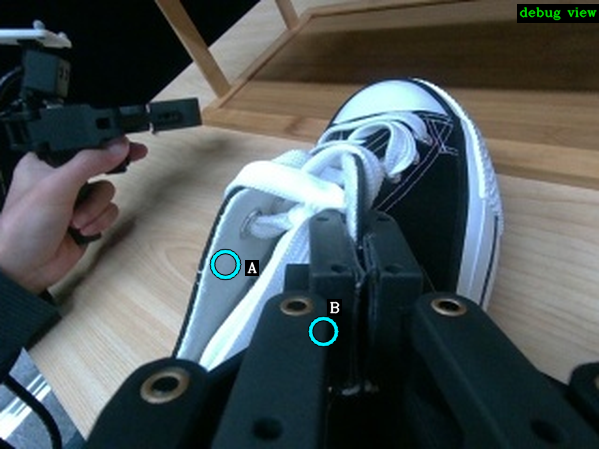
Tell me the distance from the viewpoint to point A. Depth: 136 mm.
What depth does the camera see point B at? 67 mm from the camera.
